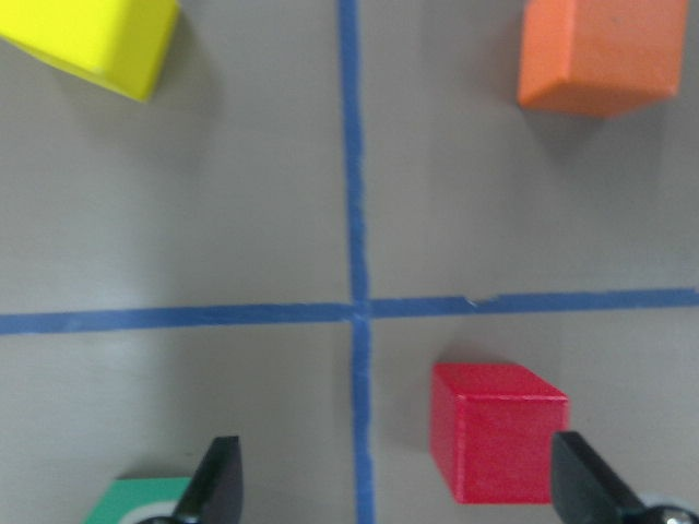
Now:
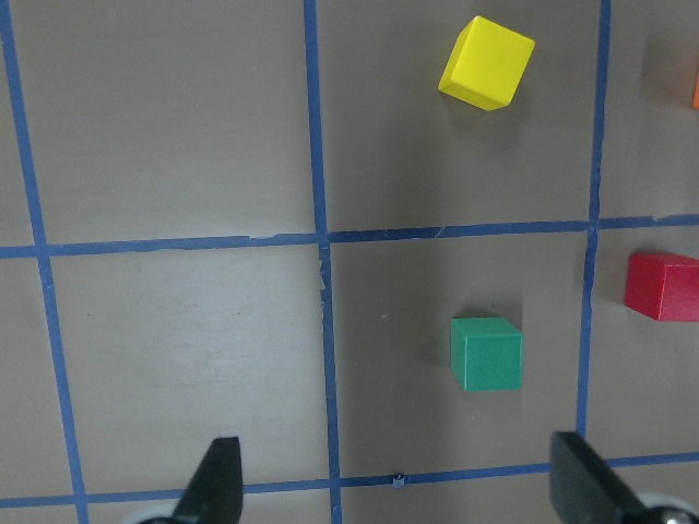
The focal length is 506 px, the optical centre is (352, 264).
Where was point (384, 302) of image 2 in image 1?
out of view
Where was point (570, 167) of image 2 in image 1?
[307, 208]
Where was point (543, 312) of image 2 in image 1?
[281, 470]
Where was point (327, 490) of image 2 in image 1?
out of view
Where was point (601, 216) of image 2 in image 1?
[372, 296]
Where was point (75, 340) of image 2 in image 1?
out of view
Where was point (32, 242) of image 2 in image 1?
out of view
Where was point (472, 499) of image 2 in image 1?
out of view
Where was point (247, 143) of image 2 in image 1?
out of view
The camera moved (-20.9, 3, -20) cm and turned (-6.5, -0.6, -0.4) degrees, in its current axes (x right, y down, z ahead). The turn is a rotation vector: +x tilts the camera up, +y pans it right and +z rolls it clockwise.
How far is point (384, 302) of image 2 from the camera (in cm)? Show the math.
Match in image 1: out of view, so can't triangulate
Estimated depth ≈ 45.6 cm
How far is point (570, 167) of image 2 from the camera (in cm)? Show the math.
Match in image 1: (307, 208)
Lens distortion: small
Corrected for the turn = (307, 208) rotated by (6.5, 0.6, 0.4) degrees = (312, 149)
Shift in x = 312 - 570 = -258 px
Pixels from centre = 312 - 352 = -40 px
Depth = (focal length · move right - pixels from centre · move ahead) / shift = (506 · (-20.9) - (-40) · (-20)) / (-258) = (-10575.4 - 800) / (-258) = -11375.4 / (-258) = 44.1 cm
